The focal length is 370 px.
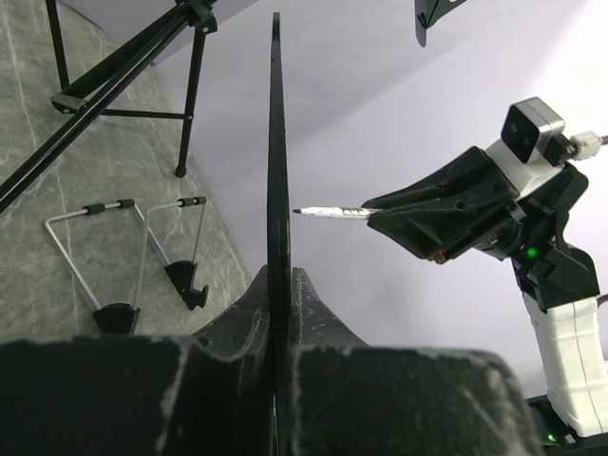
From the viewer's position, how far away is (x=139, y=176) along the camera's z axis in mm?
550

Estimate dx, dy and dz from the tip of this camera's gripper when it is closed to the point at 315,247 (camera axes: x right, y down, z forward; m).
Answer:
(0.034, 0.018, 0.641)

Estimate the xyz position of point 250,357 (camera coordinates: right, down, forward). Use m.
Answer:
(-0.009, 0.021, 0.061)

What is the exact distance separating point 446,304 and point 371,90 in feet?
1.511

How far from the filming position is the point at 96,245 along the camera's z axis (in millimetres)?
409

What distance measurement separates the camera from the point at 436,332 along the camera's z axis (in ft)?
2.512

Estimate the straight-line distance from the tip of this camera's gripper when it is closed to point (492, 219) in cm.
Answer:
25.4

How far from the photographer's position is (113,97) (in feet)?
1.070

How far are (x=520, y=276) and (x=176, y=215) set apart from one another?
0.495 metres

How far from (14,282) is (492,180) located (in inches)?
16.21

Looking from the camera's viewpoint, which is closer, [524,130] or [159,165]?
[524,130]

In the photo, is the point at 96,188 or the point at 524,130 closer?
the point at 524,130

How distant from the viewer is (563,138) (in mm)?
296

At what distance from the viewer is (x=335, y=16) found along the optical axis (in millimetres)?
747

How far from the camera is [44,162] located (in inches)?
11.52

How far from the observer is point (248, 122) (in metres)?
0.793

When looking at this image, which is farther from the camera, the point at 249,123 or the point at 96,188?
the point at 249,123

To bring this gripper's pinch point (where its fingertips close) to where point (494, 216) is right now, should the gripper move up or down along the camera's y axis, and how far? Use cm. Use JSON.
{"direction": "up", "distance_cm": 3.0}

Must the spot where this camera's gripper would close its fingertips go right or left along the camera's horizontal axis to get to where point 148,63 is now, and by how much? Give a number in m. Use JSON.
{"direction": "left", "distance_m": 0.141}

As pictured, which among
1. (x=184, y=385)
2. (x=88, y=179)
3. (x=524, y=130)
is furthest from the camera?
(x=88, y=179)

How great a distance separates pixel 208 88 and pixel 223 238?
13.09 inches

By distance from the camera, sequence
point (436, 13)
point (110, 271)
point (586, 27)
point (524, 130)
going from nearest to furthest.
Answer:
point (524, 130) < point (110, 271) < point (436, 13) < point (586, 27)

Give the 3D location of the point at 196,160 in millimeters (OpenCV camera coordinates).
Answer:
(-233, -154, 813)

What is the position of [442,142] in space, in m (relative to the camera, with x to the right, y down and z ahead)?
(0.277, -0.174, 0.735)

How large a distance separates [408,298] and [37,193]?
654 mm

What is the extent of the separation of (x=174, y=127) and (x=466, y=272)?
66.0cm

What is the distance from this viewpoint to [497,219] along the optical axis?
0.330m
